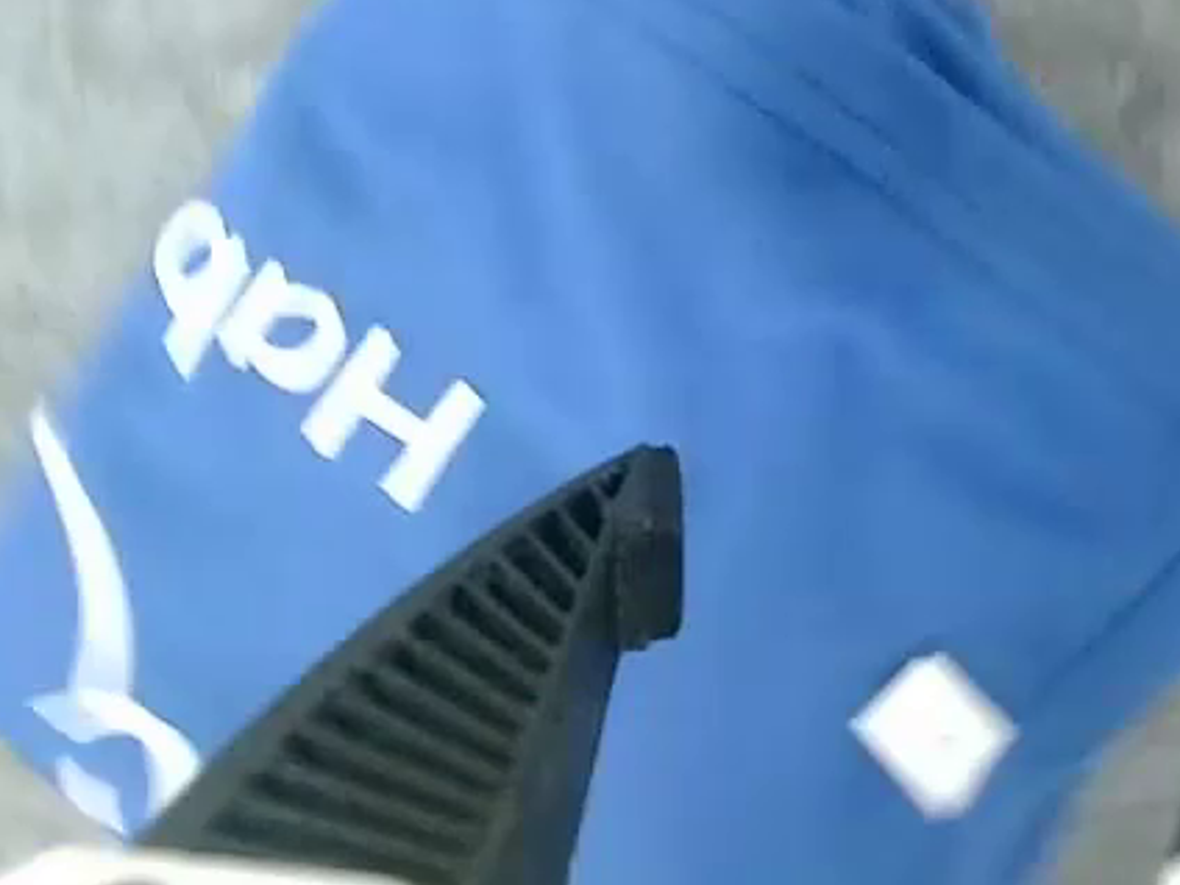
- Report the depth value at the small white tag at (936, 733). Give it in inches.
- Approx. 7.2 in
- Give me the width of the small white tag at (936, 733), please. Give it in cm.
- Approx. 2.0 cm
